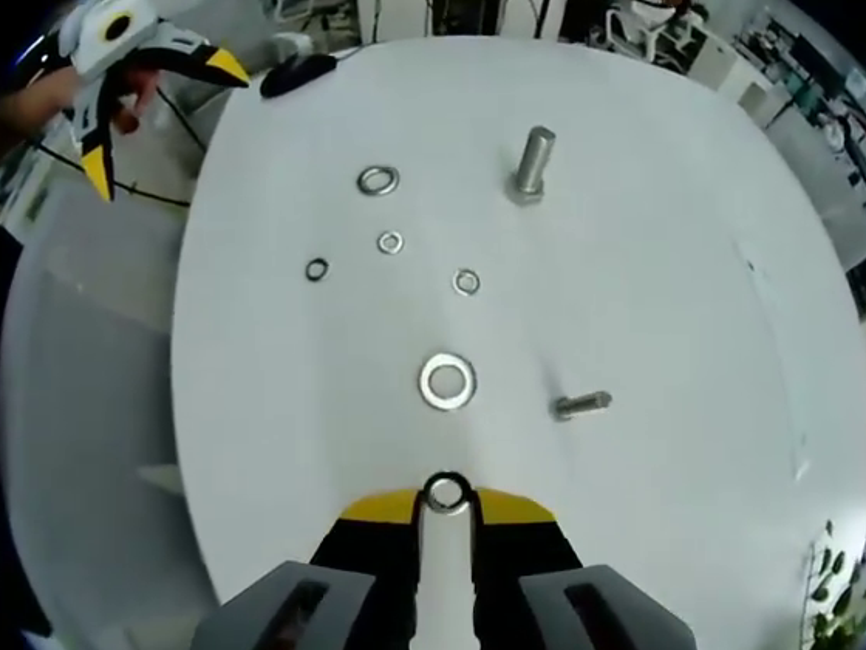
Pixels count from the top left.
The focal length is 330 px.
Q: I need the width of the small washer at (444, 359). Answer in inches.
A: Roughly 1.3 inches.
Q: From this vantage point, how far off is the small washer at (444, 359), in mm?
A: Maybe 204 millimeters.
